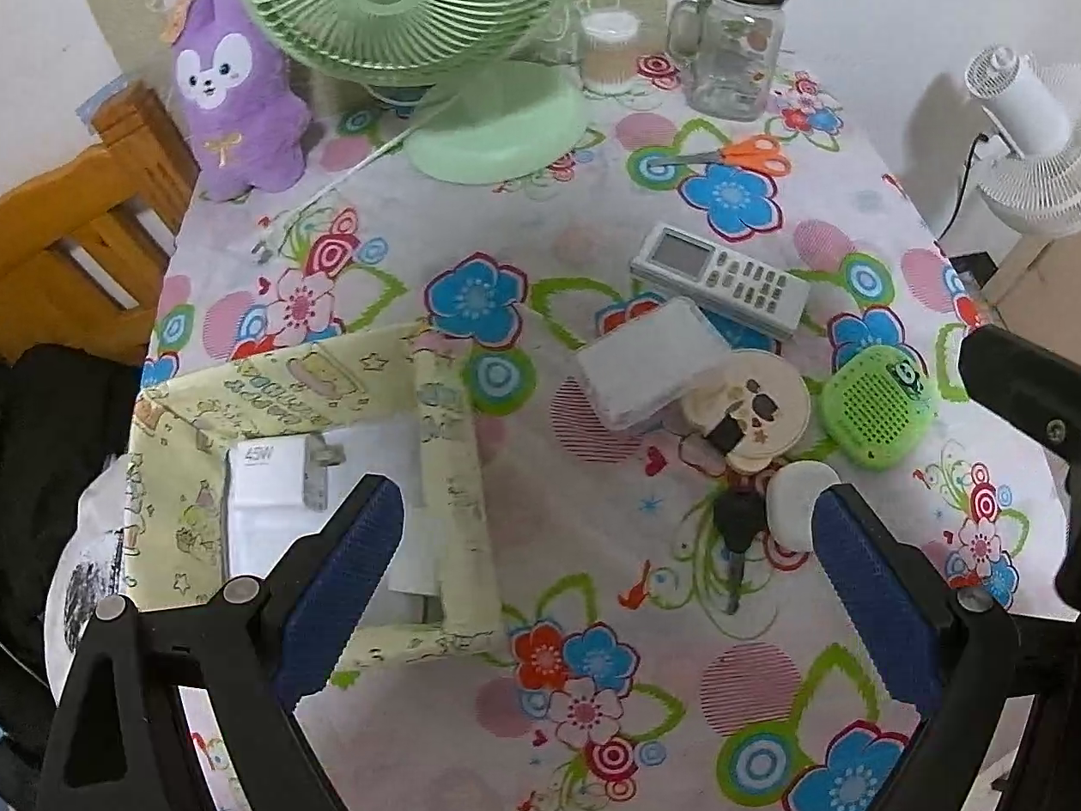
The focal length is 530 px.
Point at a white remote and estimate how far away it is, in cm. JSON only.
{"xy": [719, 278], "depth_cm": 34.9}
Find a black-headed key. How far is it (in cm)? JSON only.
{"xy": [738, 511], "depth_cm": 28.7}
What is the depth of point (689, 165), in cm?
43.4
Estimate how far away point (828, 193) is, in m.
0.418
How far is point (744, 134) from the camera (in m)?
0.456
